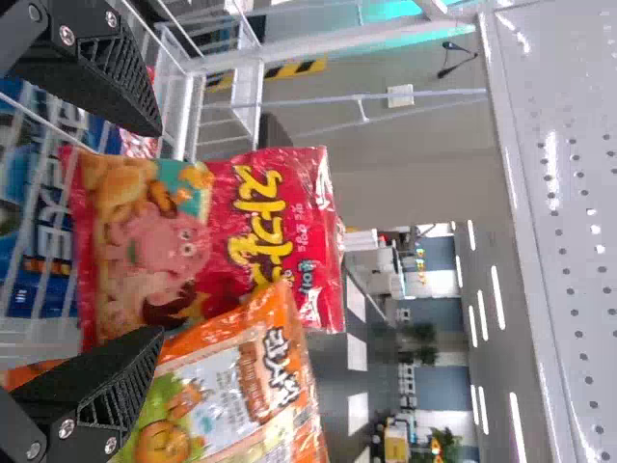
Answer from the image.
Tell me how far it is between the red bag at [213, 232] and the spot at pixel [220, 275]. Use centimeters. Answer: ~3.5 cm
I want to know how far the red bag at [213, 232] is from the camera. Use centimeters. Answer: ~30.8 cm
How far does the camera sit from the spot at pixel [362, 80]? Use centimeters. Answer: ~186.5 cm
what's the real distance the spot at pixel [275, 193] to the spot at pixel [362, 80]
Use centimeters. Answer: ~171.8 cm
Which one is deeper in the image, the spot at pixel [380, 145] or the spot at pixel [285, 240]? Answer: the spot at pixel [380, 145]
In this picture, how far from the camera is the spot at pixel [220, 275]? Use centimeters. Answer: ~30.6 cm
